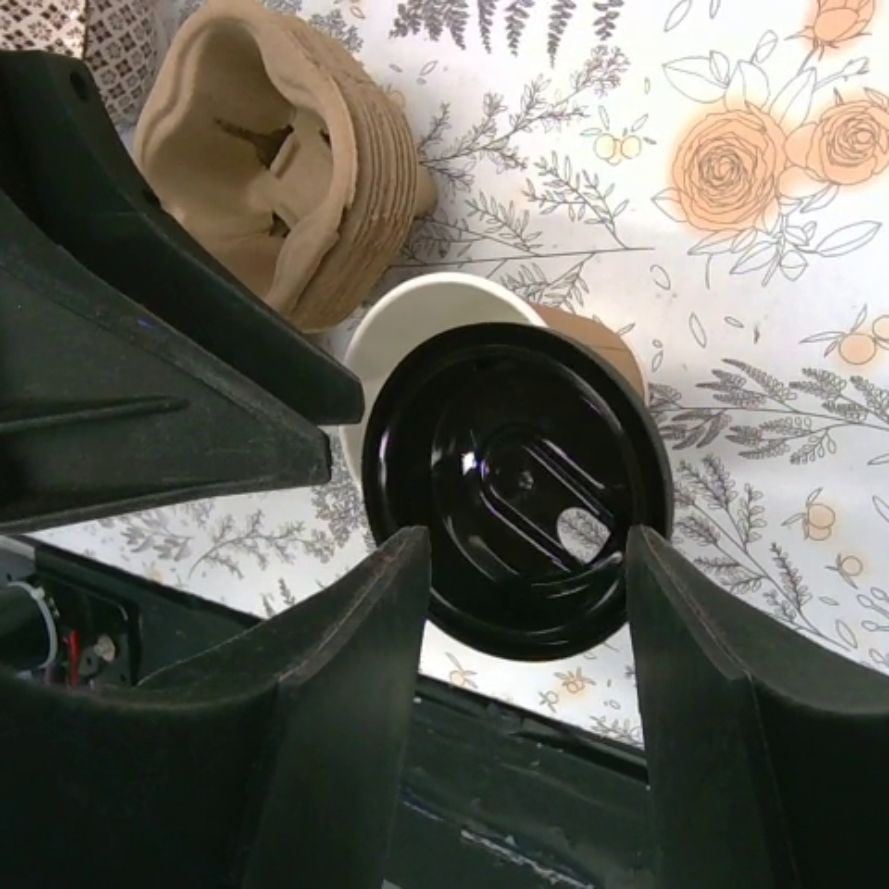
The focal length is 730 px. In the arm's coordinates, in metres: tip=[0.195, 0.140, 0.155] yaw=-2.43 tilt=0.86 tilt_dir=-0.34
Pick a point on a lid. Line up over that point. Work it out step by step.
Lid: at (508, 443)
Spot straight below the gripper: (609, 505)
Error right in the image ≈ -0.031 m
Error up in the image ≈ 0.013 m
Image right, in the arm's axes = (cos(yaw), sin(yaw)) = (cos(-2.43), sin(-2.43)) = (-0.757, -0.653)
Image up, in the arm's axes = (-sin(yaw), cos(yaw)) = (0.653, -0.757)
Move = error right · image right + error up · image up = -0.031 · (-0.757, -0.653) + 0.013 · (0.653, -0.757) = (0.032, 0.010) m
Target = tip + move = (0.195, 0.140) + (0.032, 0.010) = (0.227, 0.150) m
Length of the move = √(0.032² + 0.010²) = 0.034 m
Lined up already (within 0.02 m)? 0.034 ≥ 0.02, so no
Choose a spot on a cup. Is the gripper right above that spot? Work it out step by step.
Cup: at (434, 304)
Spot straight below the gripper: (609, 505)
Error right in the image ≈ -0.066 m
Error up in the image ≈ 0.053 m
Image right, in the arm's axes = (cos(yaw), sin(yaw)) = (cos(-2.43), sin(-2.43)) = (-0.757, -0.653)
Image up, in the arm's axes = (-sin(yaw), cos(yaw)) = (0.653, -0.757)
Move = error right · image right + error up · image up = -0.066 · (-0.757, -0.653) + 0.053 · (0.653, -0.757) = (0.085, 0.003) m
Target = tip + move = (0.195, 0.140) + (0.085, 0.003) = (0.280, 0.143) m
Length of the move = √(0.085² + 0.003²) = 0.085 m
Lined up (within 0.02 m)? 0.085 ≥ 0.02, so no
